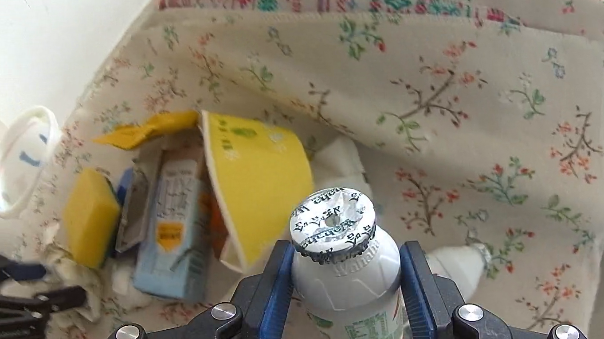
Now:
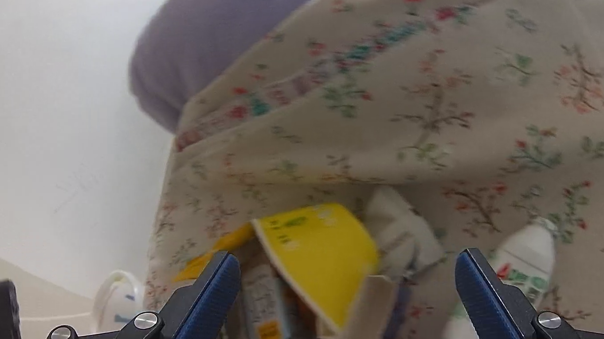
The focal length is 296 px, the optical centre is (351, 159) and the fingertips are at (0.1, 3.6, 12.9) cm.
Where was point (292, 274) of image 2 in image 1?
[220, 184]
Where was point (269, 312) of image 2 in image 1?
[177, 213]
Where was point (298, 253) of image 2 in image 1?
[235, 165]
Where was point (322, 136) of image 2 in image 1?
[315, 60]
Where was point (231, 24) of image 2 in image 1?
out of view
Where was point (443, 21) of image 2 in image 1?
[490, 21]
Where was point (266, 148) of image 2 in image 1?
[252, 45]
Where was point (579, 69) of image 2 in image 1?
[580, 134]
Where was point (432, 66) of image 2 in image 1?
[457, 53]
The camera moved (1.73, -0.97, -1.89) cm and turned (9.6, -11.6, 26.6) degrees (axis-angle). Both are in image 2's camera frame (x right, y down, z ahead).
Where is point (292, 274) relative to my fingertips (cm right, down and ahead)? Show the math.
Same point in image 1: (220, 184)
Lens distortion: small
With the camera's turn undone = (220, 184) rotated by (-9.6, 11.6, -26.6) degrees = (316, 273)
Disparity in x = 316 - 292 = 24 px
Pixels from centre = 316 - 351 = -35 px
Depth = (focal length × move right - pixels from centre × move ahead) / disparity = (296 × 1.73 - (-35) × (-1.89)) / 24 = (512.08 - 66.15) / 24 = 445.93 / 24 = 18.6 cm
Right of the camera ≈ -4.0 cm
Down from the camera ≈ 7.7 cm
From the fingertips = (right, down, depth) - fingertips = (-4.0, 7.7, 18.6) - (0.1, 3.6, 12.9) = (-4.1, 4.1, 5.7) cm
Between the fingers? no
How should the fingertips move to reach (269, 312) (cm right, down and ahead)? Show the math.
Same point in image 1: (177, 213)
Lens distortion: too large to triangulate
Depth ≈ 22.5 cm
Right of the camera ≈ -7.2 cm
Down from the camera ≈ 13.3 cm
From the fingertips = (right, down, depth) - fingertips = (-7.2, 13.3, 22.5) - (0.1, 3.6, 12.9) = (-7.3, 9.7, 9.6) cm
Between the fingers? no
